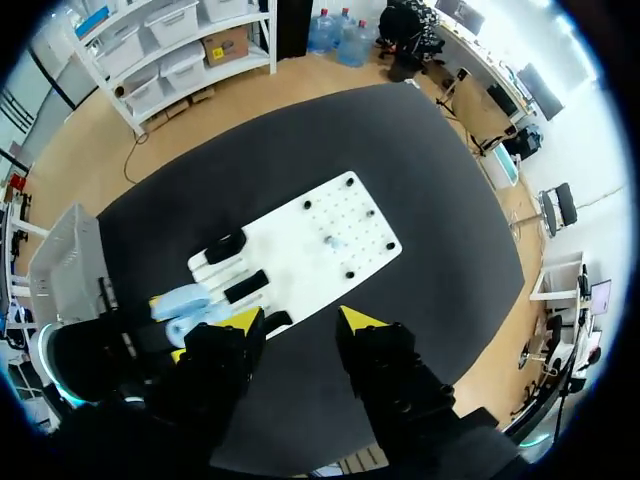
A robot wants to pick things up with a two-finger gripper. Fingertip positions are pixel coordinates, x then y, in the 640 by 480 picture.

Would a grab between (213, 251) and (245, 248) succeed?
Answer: No

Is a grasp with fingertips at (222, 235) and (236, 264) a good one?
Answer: Yes

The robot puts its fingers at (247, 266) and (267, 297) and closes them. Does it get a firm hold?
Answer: Yes

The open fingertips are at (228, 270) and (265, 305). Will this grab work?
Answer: Yes

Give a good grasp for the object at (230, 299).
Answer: [[241, 273], [256, 300]]

